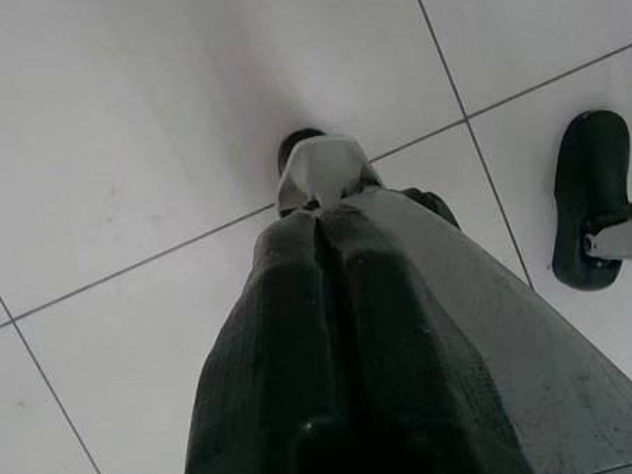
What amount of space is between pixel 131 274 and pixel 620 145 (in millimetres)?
548

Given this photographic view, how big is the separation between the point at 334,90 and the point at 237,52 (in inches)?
4.25

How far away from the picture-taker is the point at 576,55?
23.28 inches

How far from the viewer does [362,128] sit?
0.603m

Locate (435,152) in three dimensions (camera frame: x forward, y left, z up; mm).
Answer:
(625, -129, 93)

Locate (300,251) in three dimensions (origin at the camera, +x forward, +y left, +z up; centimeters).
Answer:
(7.6, 0.2, -0.2)

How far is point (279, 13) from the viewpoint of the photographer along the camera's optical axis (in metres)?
0.567

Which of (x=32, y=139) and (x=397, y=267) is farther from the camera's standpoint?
(x=32, y=139)

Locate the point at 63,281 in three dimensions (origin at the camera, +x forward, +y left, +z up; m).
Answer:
(0.631, 0.287, -0.051)

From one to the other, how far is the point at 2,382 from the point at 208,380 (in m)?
0.715

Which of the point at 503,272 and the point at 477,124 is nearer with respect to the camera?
the point at 503,272

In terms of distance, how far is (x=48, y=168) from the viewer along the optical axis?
23.49 inches

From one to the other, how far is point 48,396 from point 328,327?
703mm

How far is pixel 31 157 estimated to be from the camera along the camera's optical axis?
592 millimetres

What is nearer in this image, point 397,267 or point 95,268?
point 397,267

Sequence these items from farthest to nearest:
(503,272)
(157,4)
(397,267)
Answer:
(157,4)
(503,272)
(397,267)

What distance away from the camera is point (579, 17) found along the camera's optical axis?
1.915ft

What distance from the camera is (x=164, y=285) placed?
0.640m

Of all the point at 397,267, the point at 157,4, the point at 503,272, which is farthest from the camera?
the point at 157,4

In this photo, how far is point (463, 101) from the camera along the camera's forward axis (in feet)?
1.971

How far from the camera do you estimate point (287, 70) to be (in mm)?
581

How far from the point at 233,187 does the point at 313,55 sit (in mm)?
163

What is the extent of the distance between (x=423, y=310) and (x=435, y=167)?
22.83 inches
